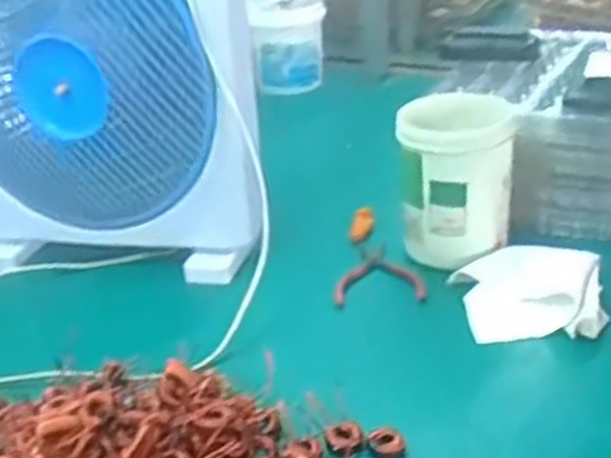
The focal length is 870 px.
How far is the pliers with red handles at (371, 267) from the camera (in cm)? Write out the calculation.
Edge pixels: (332, 293), (426, 287)
Physical size ~ 9.0 cm
Size in pixels = sqrt((426 - 332)**2 + (293 - 287)**2) = 94 px
Depth = focal length * physical size / size in pixels = 870 * 9.0 / 94 = 83.3 cm
